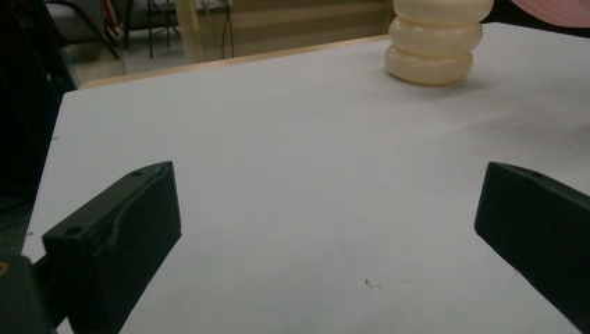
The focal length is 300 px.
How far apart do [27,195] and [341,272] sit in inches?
59.39

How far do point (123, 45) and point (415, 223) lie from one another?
3.93 metres

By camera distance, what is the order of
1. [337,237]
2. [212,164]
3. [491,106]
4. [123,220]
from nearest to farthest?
[123,220] < [337,237] < [212,164] < [491,106]

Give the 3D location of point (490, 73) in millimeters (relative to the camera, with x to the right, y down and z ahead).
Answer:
(258, -124, 395)

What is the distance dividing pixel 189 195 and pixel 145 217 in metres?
0.14

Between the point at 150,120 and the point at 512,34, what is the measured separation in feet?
2.07

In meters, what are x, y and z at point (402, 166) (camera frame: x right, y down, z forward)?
(0.082, -0.001, 0.229)

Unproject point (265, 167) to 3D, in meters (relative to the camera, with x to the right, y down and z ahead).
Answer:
(-0.023, 0.001, 0.231)

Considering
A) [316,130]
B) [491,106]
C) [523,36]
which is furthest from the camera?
[523,36]

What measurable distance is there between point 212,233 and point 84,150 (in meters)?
0.16

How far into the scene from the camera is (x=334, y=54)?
1.540ft

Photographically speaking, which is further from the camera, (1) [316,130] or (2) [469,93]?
(2) [469,93]

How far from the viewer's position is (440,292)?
5.70 inches

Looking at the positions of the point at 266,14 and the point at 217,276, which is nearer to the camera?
the point at 217,276

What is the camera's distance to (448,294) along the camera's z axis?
0.14m

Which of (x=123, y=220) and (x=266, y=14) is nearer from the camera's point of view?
(x=123, y=220)

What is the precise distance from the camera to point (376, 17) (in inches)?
71.17

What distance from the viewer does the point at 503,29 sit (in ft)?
1.89

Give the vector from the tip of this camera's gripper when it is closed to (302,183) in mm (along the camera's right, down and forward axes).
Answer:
(-4, 9, 103)

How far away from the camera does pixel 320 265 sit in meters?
0.16

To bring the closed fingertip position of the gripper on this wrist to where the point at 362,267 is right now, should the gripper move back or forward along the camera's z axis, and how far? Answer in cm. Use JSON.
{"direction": "forward", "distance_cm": 4.5}

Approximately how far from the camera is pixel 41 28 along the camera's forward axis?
43.83 inches

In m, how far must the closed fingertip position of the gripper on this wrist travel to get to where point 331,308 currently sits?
0.07

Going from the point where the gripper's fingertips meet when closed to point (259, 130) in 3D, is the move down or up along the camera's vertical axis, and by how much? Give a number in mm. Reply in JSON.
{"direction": "up", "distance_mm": 36}

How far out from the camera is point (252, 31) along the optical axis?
1.56m

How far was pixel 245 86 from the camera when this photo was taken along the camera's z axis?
1.201 ft
